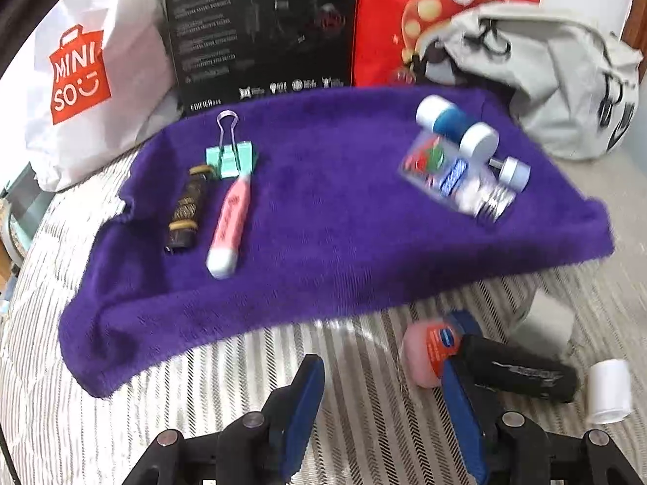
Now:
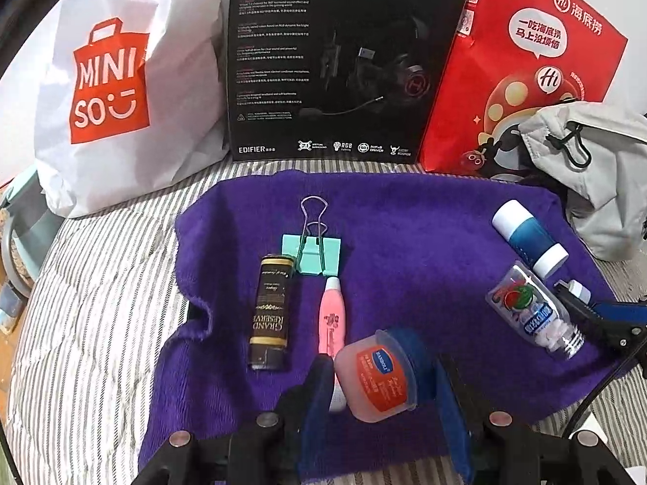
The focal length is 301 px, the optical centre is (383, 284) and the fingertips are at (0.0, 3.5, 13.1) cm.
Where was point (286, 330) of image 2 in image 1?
[197, 216]
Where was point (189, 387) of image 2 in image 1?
[111, 259]
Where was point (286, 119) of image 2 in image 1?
[225, 73]
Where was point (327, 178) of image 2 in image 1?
[251, 105]
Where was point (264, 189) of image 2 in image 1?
[199, 124]
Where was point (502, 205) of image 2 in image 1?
[422, 100]
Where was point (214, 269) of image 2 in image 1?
[151, 184]
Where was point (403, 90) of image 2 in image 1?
[321, 28]
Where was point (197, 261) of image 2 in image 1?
[136, 178]
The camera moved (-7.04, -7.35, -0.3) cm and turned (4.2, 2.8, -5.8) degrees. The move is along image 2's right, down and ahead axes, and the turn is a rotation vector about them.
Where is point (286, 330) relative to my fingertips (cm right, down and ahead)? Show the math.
Match in image 1: (197, 216)
Lens distortion: too large to triangulate
Estimated depth ≈ 17.1 cm
Right of the camera ≈ -5.7 cm
Down from the camera ≈ 2.7 cm
Offset = (right, down, depth) - fingertips = (-5.7, 2.7, 17.1) - (0.0, 3.5, 13.1) = (-5.7, -0.8, 4.0) cm
Would the fingertips close on that exact spot? no
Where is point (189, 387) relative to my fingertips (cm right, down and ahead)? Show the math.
Match in image 1: (111, 259)
Lens distortion: too large to triangulate
Estimated depth ≈ 11.8 cm
Right of the camera ≈ -9.4 cm
Down from the camera ≈ 5.0 cm
Offset = (right, down, depth) - fingertips = (-9.4, 5.0, 11.8) - (0.0, 3.5, 13.1) = (-9.4, 1.5, -1.3) cm
Would the fingertips close on that exact spot? no
